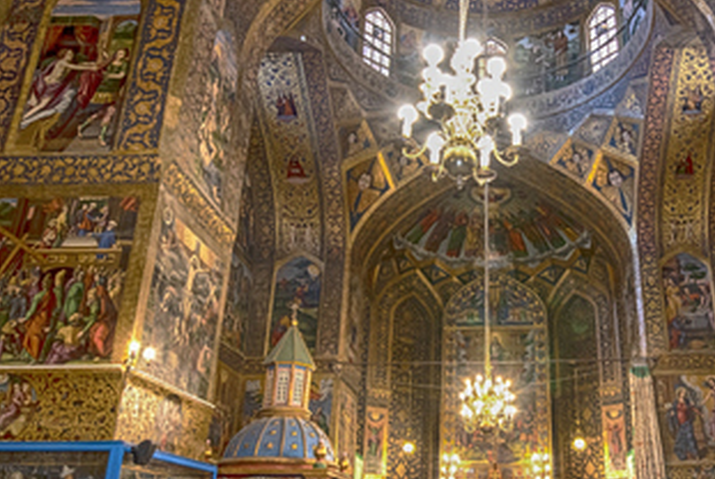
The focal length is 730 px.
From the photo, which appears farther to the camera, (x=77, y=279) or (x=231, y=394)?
(x=231, y=394)

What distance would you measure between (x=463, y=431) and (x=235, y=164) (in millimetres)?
12367

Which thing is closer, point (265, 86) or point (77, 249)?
point (77, 249)

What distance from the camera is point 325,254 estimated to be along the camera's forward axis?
16.1m

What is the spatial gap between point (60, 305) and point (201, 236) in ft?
5.63

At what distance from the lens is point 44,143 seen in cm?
800

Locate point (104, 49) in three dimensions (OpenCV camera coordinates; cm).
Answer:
(-266, -208, 846)

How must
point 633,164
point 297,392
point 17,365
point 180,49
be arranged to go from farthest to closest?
point 633,164 → point 297,392 → point 180,49 → point 17,365

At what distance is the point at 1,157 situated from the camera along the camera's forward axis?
7.93 metres

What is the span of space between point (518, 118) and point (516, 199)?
11258 millimetres

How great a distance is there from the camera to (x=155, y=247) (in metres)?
7.43

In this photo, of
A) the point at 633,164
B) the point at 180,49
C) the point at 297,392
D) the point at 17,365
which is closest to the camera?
the point at 17,365

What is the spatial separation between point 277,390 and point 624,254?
28.9 feet

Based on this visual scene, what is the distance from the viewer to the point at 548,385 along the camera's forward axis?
1947 centimetres

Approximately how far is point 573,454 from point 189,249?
1380cm

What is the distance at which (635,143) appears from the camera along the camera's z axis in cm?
1444

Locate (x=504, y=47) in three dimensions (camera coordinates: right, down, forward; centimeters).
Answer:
(353, -453, 1664)

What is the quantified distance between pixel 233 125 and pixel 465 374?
1257 cm

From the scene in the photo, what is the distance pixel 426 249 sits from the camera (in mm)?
19509

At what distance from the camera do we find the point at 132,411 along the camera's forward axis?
272 inches

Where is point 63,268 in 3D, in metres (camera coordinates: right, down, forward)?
(-2.68, 0.25, 7.42)

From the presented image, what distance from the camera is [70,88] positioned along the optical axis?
8270mm

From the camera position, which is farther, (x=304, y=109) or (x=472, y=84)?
(x=304, y=109)
